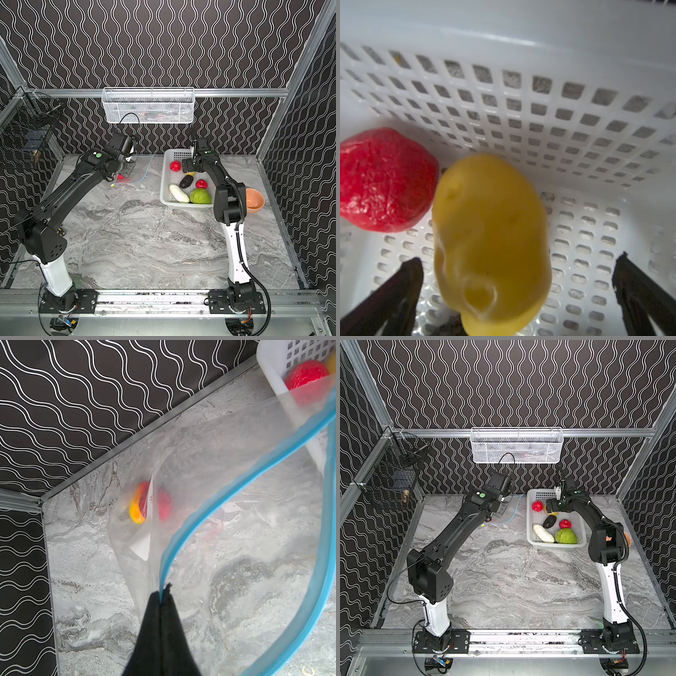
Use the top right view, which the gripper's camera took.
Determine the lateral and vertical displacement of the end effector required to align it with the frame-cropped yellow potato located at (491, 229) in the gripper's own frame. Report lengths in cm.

left: 1.1 and up: 2.3

